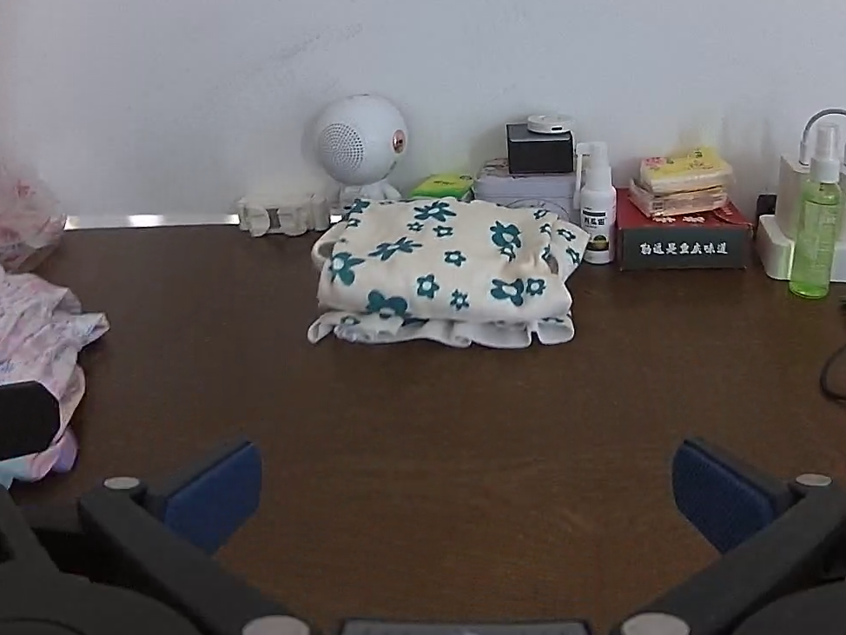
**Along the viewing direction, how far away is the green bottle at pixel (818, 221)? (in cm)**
41.3 cm.

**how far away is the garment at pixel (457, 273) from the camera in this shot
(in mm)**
414 mm.

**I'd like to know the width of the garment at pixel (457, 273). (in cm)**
16.1 cm.

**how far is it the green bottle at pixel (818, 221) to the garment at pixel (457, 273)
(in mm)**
257 mm.

